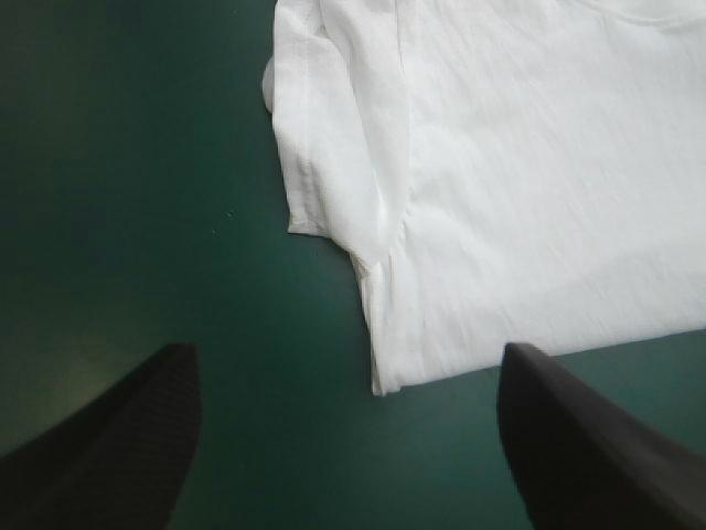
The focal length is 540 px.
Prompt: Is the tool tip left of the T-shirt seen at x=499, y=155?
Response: Yes

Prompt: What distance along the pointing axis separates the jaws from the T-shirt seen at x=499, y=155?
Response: 0.232 metres

